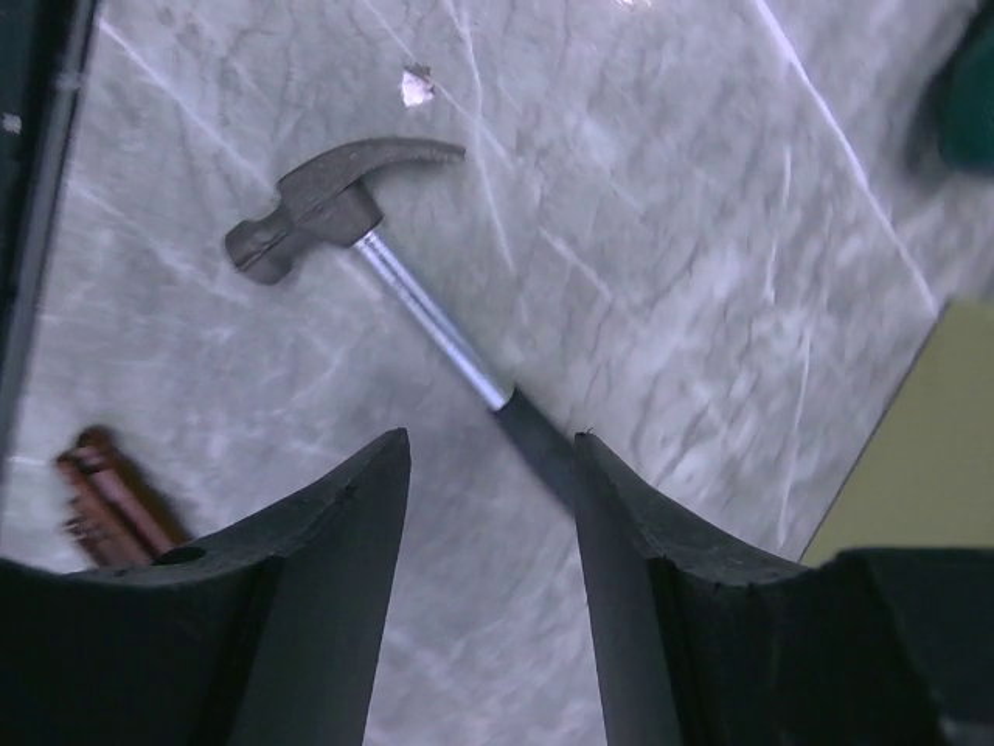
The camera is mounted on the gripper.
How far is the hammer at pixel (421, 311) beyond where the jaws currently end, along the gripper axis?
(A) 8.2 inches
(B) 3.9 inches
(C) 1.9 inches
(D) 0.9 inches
(C) 1.9 inches
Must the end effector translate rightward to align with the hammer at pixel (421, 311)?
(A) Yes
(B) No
(B) No
